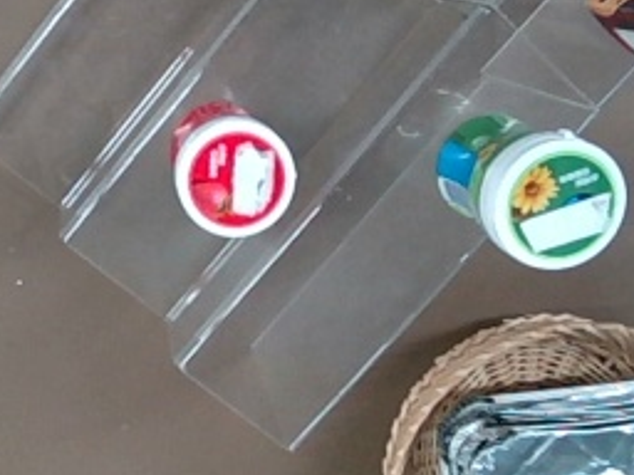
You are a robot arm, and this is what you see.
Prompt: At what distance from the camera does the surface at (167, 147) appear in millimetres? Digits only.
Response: 579

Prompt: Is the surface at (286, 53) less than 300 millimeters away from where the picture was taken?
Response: no

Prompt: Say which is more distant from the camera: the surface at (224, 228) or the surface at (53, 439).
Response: surface at (53, 439)

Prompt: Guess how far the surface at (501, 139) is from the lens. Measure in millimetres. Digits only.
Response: 418

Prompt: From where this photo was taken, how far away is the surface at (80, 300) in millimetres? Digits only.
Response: 614

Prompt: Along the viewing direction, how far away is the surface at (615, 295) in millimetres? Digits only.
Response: 680

